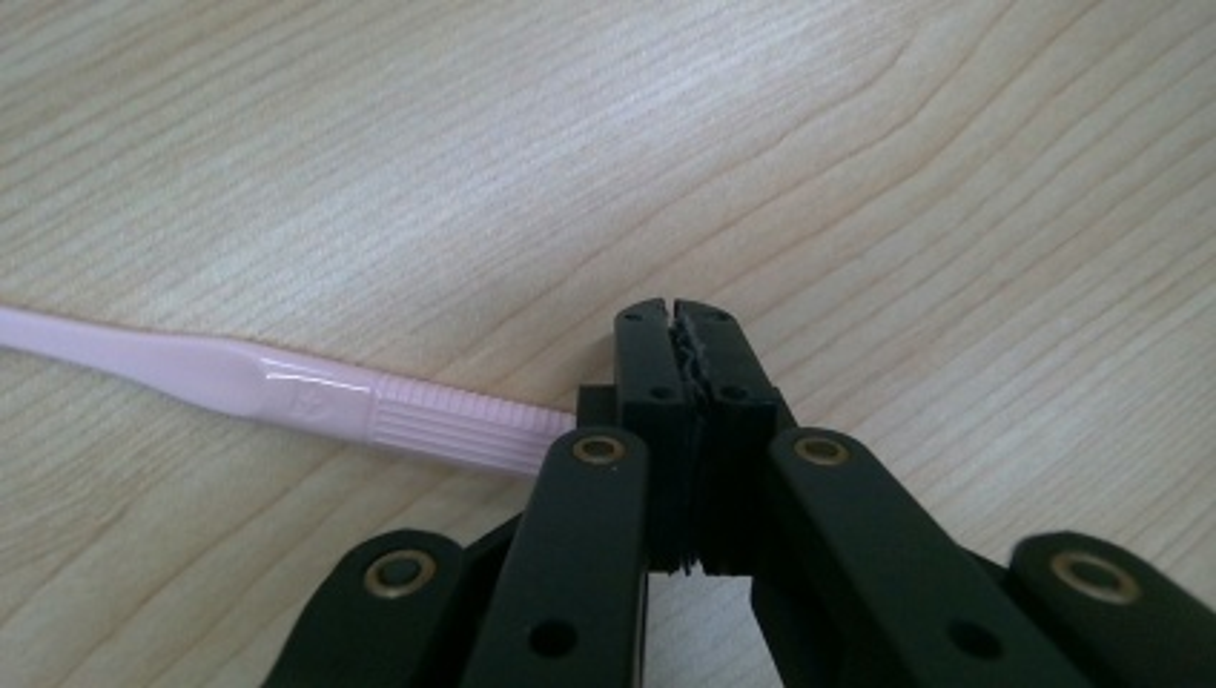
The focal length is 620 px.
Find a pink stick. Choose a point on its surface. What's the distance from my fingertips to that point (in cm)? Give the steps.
Where the fingertips would meet: at (663, 355), depth ≈ 11.2 cm
Pink stick: at (271, 391), depth ≈ 10.3 cm
Ahead = object depth - fingertip depth = 10.3 - 11.2 = -0.9 cm
Right of the fingertips ≈ -6.6 cm
Down from the fingertips ≈ 0.6 cm
Distance = √(ahead² + right² + down²) = √((-0.9)² + (-6.6)² + 0.6²) = 6.7 cm
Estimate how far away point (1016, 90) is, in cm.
11.9
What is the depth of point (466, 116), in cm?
10.6
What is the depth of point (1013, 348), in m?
0.122
